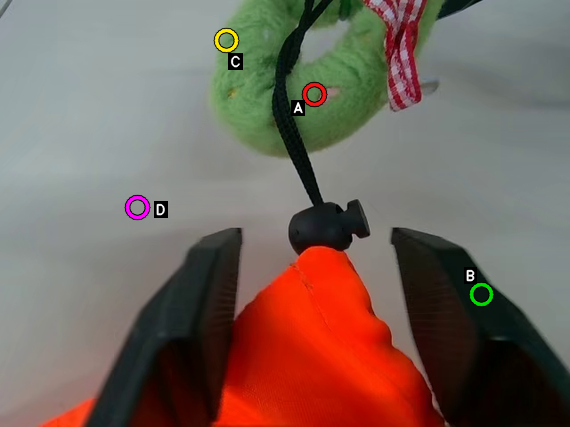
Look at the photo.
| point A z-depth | 9.7 cm |
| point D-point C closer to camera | point C |
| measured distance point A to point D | 8.2 cm |
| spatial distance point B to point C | 9.4 cm |
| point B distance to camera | 6.8 cm |
